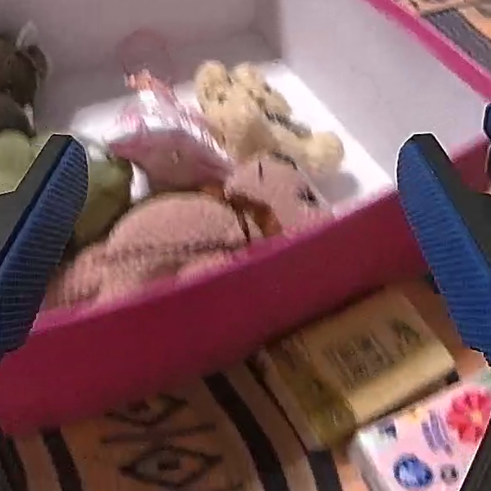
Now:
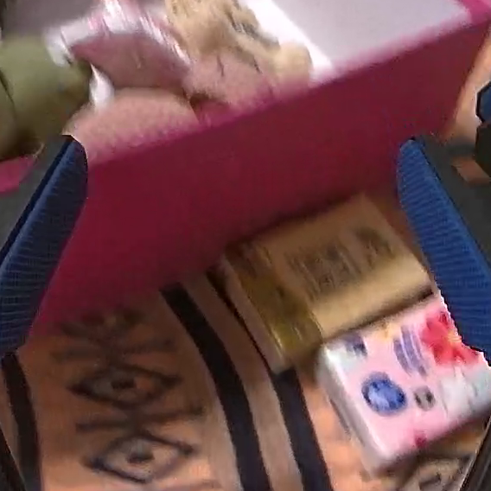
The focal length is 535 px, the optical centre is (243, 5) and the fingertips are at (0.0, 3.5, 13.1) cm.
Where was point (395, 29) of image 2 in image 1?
[422, 117]
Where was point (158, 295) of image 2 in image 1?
[201, 383]
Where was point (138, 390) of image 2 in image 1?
[183, 470]
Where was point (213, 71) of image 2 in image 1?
[252, 170]
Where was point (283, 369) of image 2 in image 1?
[318, 449]
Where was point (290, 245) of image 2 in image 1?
[327, 337]
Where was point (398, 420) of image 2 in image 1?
out of view
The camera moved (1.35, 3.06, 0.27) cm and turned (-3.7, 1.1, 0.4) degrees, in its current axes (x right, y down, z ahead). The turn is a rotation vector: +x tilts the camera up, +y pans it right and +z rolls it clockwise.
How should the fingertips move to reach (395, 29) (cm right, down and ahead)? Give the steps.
Match in image 1: (422, 117)
Lens distortion: too large to triangulate
Depth by eye ≈ 27.3 cm
Right of the camera ≈ 8.0 cm
Down from the camera ≈ 1.3 cm
From the fingertips = (right, down, depth) - fingertips = (8.0, 1.3, 27.3) - (0.0, 3.5, 13.1) = (8.0, -2.2, 14.2) cm
Is that point where the fingertips would close? no
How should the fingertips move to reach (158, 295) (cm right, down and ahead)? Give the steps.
Match in image 1: (201, 383)
Lens distortion: too large to triangulate
Depth by eye ≈ 19.8 cm
Right of the camera ≈ -3.6 cm
Down from the camera ≈ 12.1 cm
From the fingertips = (right, down, depth) - fingertips = (-3.6, 12.1, 19.8) - (0.0, 3.5, 13.1) = (-3.6, 8.6, 6.7) cm
Is that point where the fingertips would close? no
